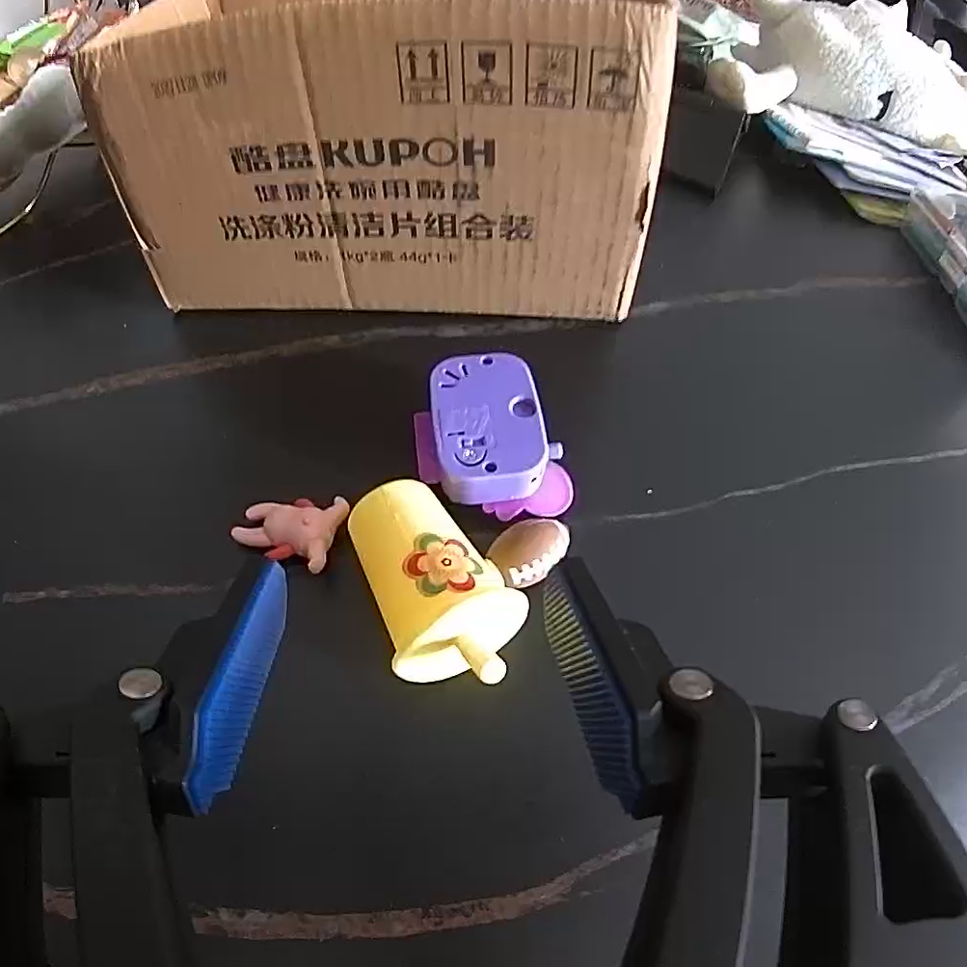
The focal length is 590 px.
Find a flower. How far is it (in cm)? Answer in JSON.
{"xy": [430, 580], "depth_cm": 16.1}
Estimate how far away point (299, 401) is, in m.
0.257
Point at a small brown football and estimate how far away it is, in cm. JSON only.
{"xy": [531, 549], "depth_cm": 18.6}
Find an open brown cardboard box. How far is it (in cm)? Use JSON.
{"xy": [389, 166], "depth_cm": 21.6}
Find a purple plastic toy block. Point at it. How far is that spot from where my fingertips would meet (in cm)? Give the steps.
Where the fingertips would meet: at (417, 572), depth: about 12.9 cm
Purple plastic toy block: at (488, 426), depth: about 20.6 cm
Forward = object depth - fingertip depth = 20.6 - 12.9 = 7.7 cm
Right of the fingertips: about 2.5 cm
Down from the fingertips: about -3.0 cm
Total distance = sqrt(forward^2 + right^2 + down^2) = sqrt(7.7^2 + 2.5^2 + (-3.0)^2) = 8.6 cm
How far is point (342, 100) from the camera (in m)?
0.194
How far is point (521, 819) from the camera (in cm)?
14.6
